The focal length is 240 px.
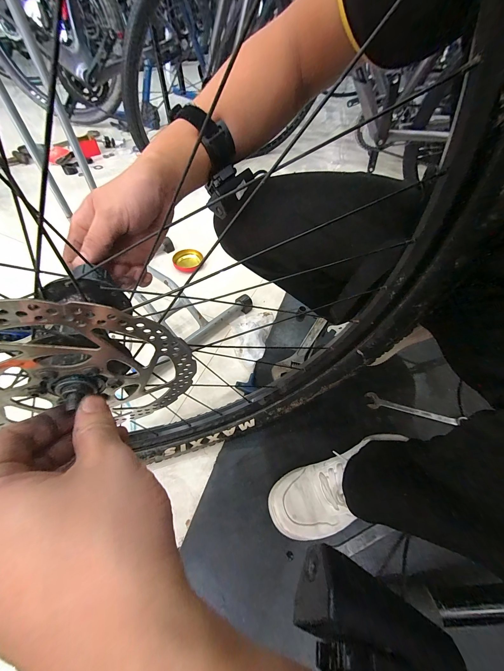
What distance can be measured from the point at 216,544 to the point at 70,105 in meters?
1.770

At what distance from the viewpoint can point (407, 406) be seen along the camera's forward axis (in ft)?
1.826

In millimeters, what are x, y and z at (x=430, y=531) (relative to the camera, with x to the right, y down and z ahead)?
(217, 239, 296)

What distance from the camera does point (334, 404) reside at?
0.553 m

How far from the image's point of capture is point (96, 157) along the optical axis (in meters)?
1.271

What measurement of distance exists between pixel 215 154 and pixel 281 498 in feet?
1.637

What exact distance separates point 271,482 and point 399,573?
0.233 metres

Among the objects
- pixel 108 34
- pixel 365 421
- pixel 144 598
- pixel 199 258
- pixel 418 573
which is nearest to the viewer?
pixel 144 598

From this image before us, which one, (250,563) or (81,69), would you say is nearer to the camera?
(250,563)

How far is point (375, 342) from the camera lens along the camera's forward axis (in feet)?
1.064

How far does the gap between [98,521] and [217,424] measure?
36.3cm

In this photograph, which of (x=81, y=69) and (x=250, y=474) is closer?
(x=250, y=474)

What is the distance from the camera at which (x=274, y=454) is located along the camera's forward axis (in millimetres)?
488

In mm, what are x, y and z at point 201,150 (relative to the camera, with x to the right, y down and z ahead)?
(-56, -203, 266)

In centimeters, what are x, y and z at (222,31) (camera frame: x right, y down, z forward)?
(-9.4, -97.0, 77.3)

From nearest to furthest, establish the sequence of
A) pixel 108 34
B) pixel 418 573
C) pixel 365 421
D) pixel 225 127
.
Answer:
pixel 225 127, pixel 418 573, pixel 365 421, pixel 108 34

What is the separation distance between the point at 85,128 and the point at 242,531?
224.3 centimetres

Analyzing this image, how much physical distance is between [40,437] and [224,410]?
0.327m

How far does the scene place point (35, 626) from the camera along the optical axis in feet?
0.236

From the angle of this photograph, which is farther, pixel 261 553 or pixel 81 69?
pixel 81 69

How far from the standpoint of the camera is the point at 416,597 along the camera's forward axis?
1.126 feet

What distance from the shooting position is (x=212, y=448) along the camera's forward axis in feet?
1.614

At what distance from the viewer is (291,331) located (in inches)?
26.74
